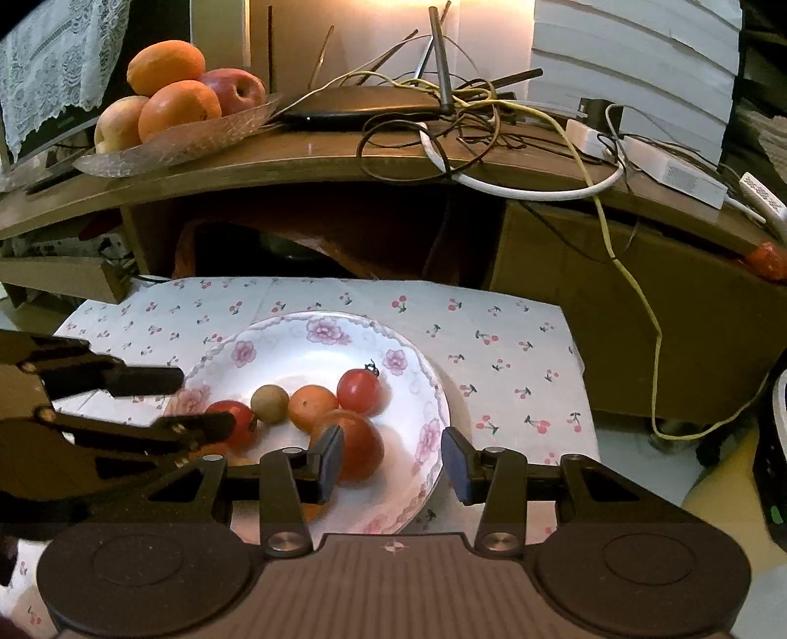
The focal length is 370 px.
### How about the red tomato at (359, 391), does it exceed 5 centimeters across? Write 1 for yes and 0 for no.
0

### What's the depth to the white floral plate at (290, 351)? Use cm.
25.6 centimeters

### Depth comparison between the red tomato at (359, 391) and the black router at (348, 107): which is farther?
the black router

